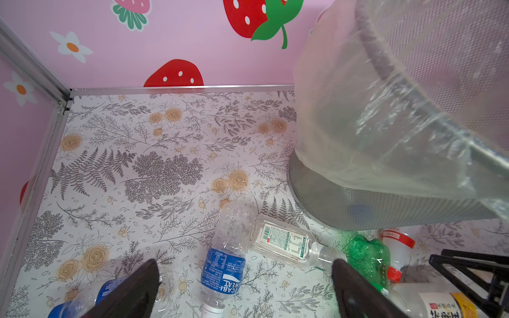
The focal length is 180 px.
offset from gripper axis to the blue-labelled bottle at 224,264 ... Left 3.2 cm, then down 15.1 cm
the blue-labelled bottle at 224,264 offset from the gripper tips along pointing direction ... 11.4 cm
